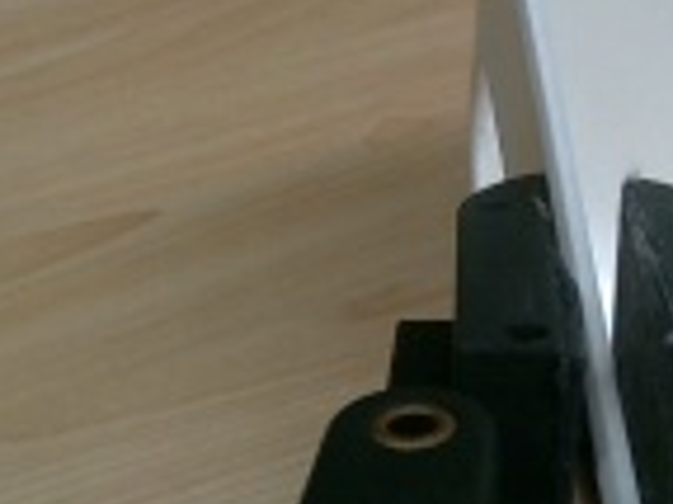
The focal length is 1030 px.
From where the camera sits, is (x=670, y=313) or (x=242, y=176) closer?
(x=670, y=313)

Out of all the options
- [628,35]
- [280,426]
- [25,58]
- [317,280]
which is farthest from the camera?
[25,58]

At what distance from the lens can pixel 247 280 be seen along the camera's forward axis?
27.4 centimetres

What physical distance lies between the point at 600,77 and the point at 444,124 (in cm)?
9.6

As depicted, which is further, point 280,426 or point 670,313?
point 280,426

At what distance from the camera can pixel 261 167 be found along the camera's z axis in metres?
0.300

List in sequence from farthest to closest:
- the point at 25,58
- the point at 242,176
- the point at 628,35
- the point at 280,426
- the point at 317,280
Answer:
1. the point at 25,58
2. the point at 242,176
3. the point at 317,280
4. the point at 280,426
5. the point at 628,35

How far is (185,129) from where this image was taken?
1.025 feet

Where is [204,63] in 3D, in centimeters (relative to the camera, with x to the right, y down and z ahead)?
(-4.0, -6.0, 33.1)

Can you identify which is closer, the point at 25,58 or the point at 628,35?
the point at 628,35

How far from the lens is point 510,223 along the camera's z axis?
9.5cm

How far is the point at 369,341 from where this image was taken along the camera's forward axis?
25.8cm

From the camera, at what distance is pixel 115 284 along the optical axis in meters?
0.275

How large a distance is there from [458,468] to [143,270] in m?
0.217

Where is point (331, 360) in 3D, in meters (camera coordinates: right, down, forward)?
(0.000, 0.026, 0.255)

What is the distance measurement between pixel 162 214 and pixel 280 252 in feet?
0.118

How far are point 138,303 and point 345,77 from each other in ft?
0.332

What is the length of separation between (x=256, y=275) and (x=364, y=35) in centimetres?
10.4

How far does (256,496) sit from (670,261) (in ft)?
0.542

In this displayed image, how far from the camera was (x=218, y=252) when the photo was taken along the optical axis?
0.280m

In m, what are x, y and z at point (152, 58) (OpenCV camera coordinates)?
(-0.056, -0.061, 0.334)

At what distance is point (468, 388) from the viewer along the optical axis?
3.05 inches

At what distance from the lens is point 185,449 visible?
242 millimetres
